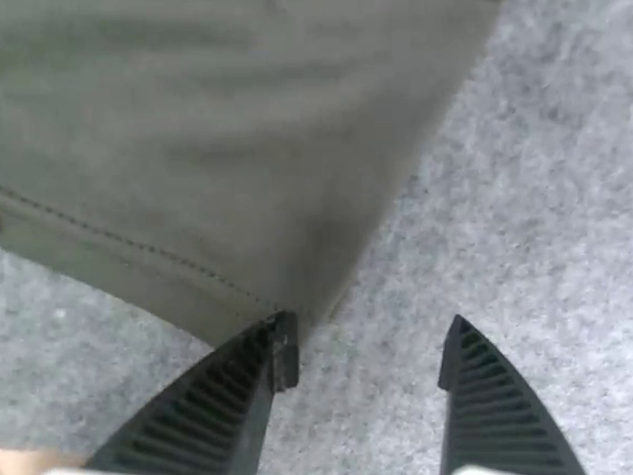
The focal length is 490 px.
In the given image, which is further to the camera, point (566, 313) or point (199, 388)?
point (566, 313)

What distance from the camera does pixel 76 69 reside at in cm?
11.4

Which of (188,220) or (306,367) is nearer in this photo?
(188,220)

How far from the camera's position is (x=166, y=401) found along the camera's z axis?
0.09 meters

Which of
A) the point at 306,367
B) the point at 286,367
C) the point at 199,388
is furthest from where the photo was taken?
the point at 306,367

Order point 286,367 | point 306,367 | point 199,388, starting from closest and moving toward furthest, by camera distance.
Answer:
point 199,388, point 286,367, point 306,367

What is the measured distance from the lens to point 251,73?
0.372 ft

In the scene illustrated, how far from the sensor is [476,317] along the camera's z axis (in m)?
0.15

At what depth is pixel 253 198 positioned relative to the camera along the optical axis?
12.2 centimetres

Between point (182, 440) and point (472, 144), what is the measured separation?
0.10 meters

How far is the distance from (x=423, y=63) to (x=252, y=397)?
0.09 metres

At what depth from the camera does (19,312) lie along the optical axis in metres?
0.13

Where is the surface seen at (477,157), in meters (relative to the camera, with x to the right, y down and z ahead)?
(0.043, -0.021, 0.131)

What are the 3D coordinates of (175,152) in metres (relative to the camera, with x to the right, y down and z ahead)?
(-0.033, -0.020, 0.118)

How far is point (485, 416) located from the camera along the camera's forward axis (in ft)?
0.30

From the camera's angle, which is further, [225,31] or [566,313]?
[566,313]

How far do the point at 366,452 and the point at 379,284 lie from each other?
0.06 metres

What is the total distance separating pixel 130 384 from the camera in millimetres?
140

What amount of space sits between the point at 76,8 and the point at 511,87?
103mm

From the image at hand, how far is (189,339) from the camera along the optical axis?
0.14 meters

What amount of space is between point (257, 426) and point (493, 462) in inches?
1.91

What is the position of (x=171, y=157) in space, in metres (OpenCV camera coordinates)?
(-0.034, -0.019, 0.118)

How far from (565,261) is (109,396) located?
0.14 meters
